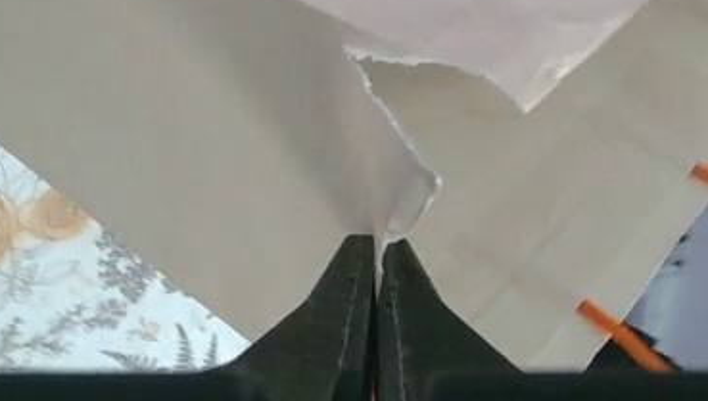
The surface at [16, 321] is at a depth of forty centimetres.
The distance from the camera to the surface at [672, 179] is twenty-five centimetres.
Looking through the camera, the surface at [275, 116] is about fourteen centimetres away.
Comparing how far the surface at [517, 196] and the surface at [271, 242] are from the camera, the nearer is the surface at [271, 242].
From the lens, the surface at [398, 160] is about twelve centimetres away.
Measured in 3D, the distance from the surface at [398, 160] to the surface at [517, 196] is thirteen centimetres.
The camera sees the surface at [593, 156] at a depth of twenty-six centimetres.
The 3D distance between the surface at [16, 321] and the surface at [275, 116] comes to thirty-one centimetres.
